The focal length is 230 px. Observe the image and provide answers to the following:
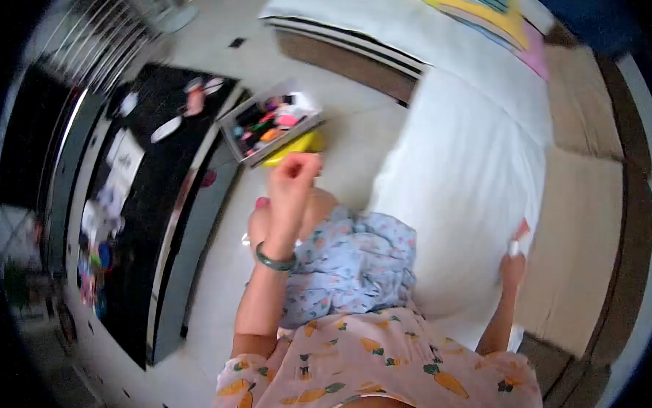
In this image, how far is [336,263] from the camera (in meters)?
0.459

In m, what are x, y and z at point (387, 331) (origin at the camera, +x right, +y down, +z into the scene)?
(0.103, 0.221, 0.336)

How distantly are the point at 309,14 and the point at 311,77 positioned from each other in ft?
1.104

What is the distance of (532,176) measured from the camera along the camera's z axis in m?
0.550

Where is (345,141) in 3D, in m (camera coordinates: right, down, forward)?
(0.089, -0.288, 1.018)

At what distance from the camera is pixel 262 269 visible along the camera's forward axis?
31.9 centimetres

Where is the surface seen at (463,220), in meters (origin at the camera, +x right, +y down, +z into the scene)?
(0.364, 0.047, 0.518)

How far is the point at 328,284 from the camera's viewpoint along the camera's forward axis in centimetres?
47.0

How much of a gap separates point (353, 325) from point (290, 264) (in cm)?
19.0

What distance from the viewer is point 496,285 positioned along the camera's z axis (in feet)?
1.516

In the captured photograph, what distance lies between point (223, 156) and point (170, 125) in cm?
24.7

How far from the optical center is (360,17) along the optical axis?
1.977 ft

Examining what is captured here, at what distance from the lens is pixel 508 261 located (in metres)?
0.476

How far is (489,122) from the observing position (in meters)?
0.548

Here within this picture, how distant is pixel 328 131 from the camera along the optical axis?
1.020 metres

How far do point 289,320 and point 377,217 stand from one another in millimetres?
323

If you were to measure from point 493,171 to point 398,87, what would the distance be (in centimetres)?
59.3
